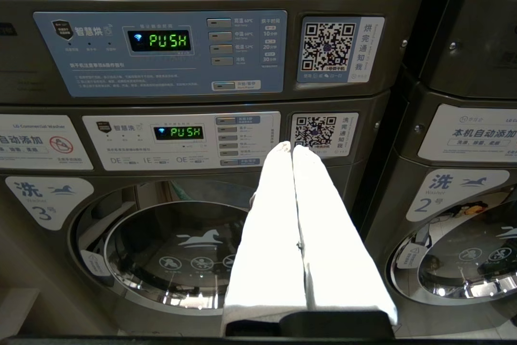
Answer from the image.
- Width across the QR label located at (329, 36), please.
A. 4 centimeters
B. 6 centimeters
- B
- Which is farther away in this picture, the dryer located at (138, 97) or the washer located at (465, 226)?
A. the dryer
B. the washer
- B
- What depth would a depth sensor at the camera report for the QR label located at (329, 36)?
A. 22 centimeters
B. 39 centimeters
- B
